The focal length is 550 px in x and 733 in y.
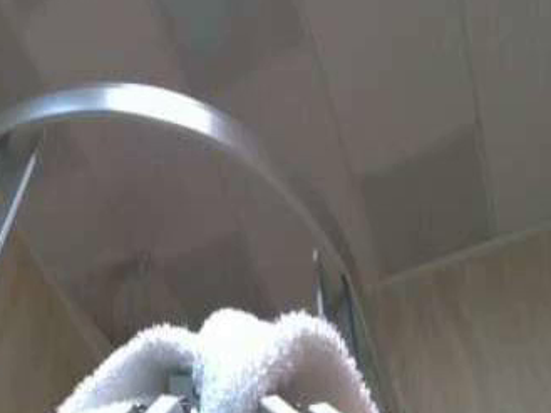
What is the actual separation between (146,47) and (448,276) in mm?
874

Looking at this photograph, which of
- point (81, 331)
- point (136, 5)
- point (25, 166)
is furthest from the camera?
point (81, 331)

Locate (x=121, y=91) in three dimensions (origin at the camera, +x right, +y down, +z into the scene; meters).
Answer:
(-0.253, -0.142, 0.858)

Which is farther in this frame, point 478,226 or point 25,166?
point 478,226

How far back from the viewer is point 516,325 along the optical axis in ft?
4.249

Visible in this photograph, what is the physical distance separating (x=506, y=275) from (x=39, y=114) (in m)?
1.109

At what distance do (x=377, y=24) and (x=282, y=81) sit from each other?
22.0cm

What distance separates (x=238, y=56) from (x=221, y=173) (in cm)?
22.5

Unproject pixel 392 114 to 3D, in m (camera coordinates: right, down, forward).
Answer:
(0.259, -0.159, 1.313)

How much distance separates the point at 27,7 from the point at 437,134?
0.966 metres

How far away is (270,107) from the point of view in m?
1.292

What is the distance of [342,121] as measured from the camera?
51.84 inches

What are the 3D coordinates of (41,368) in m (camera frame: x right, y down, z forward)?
(-0.640, 0.333, 1.392)

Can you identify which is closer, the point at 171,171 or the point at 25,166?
the point at 25,166

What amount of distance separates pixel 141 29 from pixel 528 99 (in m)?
0.865

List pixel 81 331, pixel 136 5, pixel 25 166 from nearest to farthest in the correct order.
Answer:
pixel 25 166
pixel 136 5
pixel 81 331

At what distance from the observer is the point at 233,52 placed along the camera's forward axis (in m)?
1.221

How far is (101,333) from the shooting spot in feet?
5.144

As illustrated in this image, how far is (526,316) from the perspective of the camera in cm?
129.9

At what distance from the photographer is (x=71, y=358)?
1.522 meters

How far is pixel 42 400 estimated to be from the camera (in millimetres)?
1365

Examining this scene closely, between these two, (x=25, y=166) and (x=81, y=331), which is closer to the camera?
(x=25, y=166)

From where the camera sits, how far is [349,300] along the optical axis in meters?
1.029
